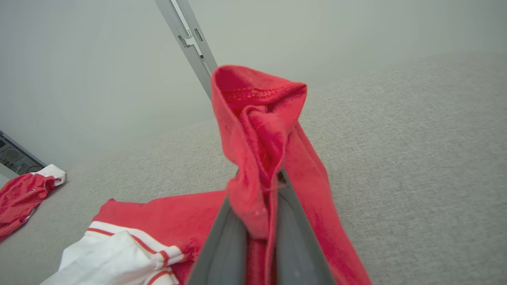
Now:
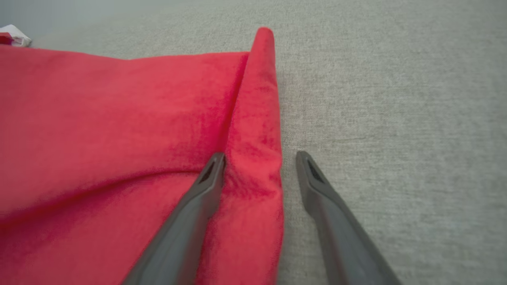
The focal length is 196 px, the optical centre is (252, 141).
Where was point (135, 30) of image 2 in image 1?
[144, 166]
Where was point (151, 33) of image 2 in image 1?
[154, 168]
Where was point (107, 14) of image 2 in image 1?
[123, 149]
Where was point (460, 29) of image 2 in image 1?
[336, 142]
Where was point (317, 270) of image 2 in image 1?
out of view
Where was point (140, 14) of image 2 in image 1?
[146, 149]
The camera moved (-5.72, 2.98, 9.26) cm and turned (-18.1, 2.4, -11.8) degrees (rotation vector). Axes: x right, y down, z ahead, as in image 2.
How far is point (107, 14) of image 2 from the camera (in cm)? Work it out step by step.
Same point in image 1: (123, 149)
Lens distortion: too large to triangulate
Estimated depth ~ 30.6 cm
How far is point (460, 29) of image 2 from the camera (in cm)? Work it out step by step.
Same point in image 1: (336, 142)
Lens distortion: too large to triangulate
Estimated depth ~ 13.2 cm
